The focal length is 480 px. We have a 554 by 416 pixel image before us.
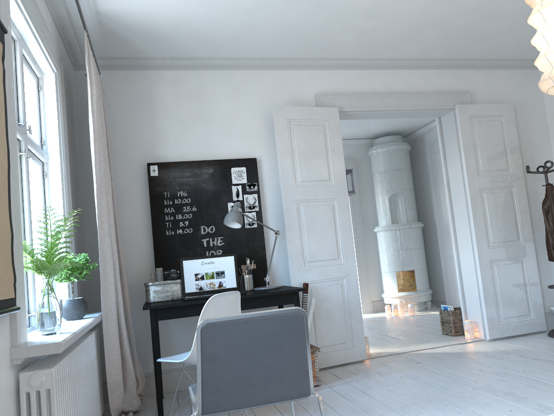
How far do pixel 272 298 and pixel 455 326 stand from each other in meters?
2.54

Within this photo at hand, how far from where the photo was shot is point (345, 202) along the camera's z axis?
14.5 ft

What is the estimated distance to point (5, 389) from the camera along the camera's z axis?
1.74 m

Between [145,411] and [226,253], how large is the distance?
138cm

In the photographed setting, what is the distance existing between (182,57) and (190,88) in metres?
0.27

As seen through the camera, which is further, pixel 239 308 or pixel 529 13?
pixel 529 13

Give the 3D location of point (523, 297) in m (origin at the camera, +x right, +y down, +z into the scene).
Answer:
(2.45, 0.79, 4.75)

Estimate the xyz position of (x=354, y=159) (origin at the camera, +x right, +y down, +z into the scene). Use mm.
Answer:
(1268, -935, 7835)

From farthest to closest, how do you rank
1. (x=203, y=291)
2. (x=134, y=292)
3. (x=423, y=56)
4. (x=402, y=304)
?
(x=402, y=304) > (x=423, y=56) > (x=134, y=292) > (x=203, y=291)

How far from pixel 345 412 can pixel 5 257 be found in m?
2.17

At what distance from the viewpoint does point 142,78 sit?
4194 millimetres

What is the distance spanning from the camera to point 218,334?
1.76 m

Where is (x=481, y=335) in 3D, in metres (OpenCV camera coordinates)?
(2.02, 1.17, 4.75)

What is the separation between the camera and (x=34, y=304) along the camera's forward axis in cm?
251

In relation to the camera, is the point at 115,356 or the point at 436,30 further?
the point at 436,30

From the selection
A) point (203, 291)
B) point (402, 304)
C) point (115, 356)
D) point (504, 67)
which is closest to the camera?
point (115, 356)

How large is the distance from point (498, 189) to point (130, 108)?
3.62 m

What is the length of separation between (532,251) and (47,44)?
15.2 ft

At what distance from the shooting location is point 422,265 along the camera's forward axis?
7314mm

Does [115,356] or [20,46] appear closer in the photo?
[20,46]

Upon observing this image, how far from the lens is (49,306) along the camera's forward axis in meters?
2.15

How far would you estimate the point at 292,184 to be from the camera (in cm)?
424

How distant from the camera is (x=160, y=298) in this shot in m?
3.67
